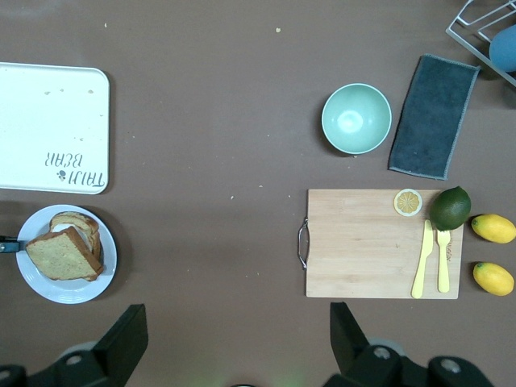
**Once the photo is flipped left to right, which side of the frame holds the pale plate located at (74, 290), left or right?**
right

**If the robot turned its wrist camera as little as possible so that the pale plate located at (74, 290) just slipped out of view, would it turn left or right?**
right

